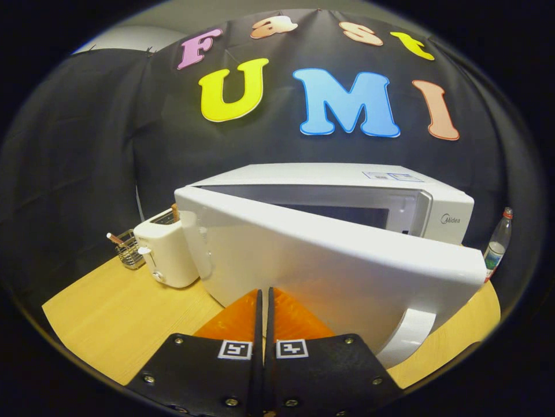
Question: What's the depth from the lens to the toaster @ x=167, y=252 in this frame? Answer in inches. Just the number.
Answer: 12.4

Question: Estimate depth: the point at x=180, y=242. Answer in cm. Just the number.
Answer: 33.6

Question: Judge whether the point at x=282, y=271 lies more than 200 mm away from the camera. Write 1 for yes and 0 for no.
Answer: 0

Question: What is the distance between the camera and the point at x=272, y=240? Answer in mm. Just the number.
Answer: 126

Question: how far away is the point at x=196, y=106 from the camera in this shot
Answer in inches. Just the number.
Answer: 24.9

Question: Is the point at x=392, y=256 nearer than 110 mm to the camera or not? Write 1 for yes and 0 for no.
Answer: 1

